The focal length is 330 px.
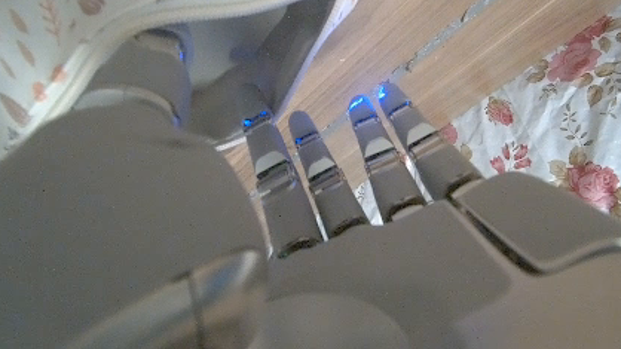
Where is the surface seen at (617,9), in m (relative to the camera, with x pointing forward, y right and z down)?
(0.387, 0.406, -0.200)

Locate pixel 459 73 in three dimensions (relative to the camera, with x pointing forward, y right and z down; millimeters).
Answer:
(361, 173, -107)

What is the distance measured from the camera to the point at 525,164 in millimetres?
442

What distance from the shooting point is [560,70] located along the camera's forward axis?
41.7 cm

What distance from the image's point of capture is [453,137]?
513 millimetres

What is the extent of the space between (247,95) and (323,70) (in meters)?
0.099

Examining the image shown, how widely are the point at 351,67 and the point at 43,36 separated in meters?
0.190

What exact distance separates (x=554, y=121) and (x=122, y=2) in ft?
1.644

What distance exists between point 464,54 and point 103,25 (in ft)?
1.039

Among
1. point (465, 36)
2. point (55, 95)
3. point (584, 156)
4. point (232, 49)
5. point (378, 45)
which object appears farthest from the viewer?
point (584, 156)

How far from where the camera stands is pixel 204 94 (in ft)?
0.591

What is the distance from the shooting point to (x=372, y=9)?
0.689 feet

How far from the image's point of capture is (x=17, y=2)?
0.401 ft

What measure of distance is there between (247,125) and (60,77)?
0.219 feet

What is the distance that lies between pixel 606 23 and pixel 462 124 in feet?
0.716

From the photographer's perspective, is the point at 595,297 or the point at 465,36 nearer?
the point at 595,297

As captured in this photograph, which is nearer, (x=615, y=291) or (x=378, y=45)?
(x=615, y=291)

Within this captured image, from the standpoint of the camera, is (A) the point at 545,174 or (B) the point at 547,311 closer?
(B) the point at 547,311

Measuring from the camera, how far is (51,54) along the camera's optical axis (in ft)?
0.389

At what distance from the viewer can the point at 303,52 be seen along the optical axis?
15.1 centimetres

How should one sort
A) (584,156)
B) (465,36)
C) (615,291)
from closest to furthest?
(615,291) → (465,36) → (584,156)

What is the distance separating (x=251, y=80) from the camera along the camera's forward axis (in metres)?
0.174

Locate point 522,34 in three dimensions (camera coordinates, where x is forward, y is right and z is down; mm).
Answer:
(340, 237, -144)
